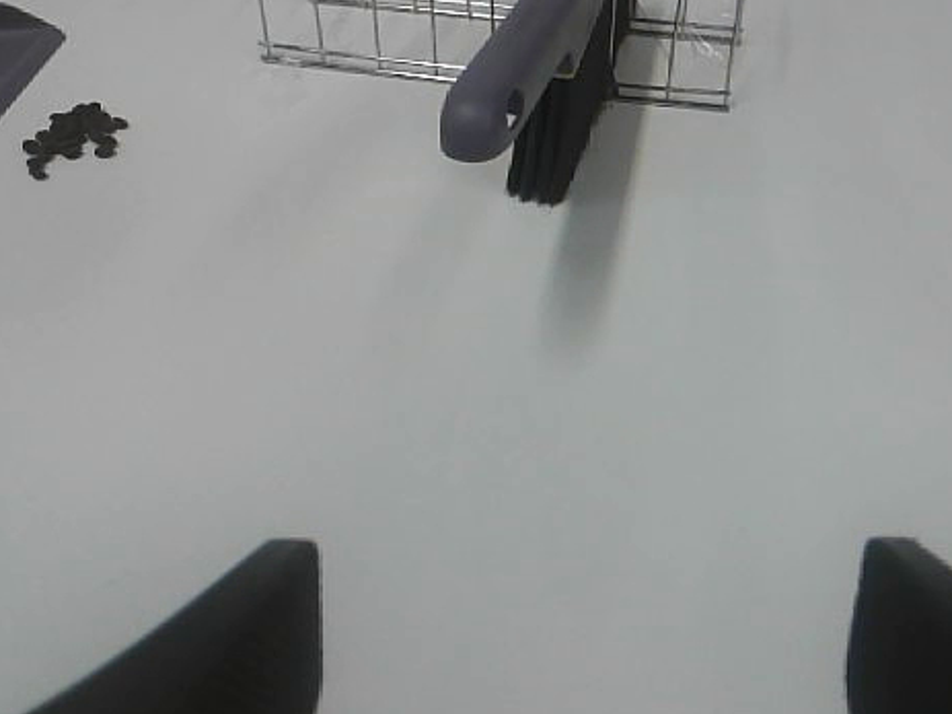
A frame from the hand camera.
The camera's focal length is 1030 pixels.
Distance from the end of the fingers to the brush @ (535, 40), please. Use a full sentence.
Distance from the claw tips to the brush @ (535, 40) is estimated at 14 inches.

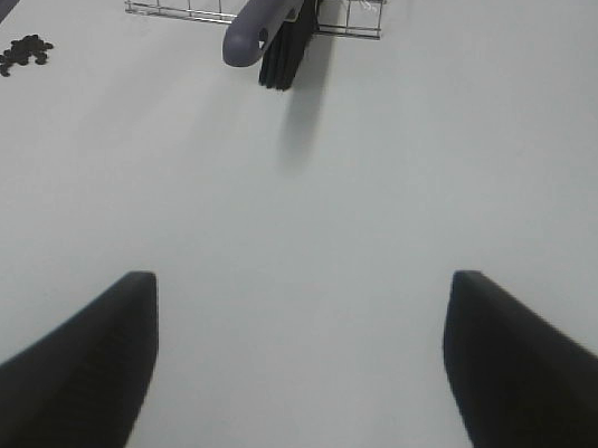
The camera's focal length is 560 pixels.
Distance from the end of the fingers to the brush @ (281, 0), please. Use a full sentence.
Distance from the claw tips to the brush @ (281, 0) is estimated at 15 inches.

